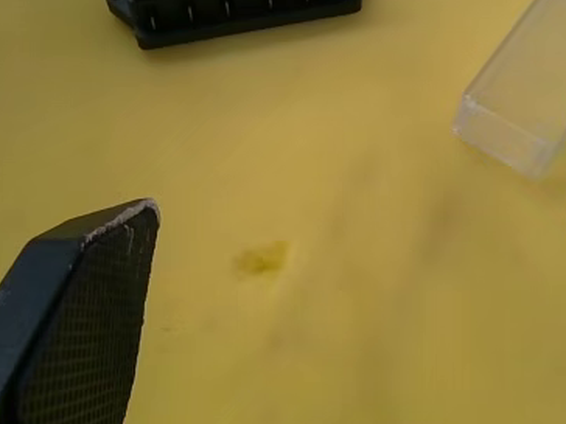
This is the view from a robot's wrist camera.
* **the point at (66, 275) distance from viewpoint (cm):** 7
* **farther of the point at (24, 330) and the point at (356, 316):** point at (356, 316)
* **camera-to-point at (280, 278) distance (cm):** 19
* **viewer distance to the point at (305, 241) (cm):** 20
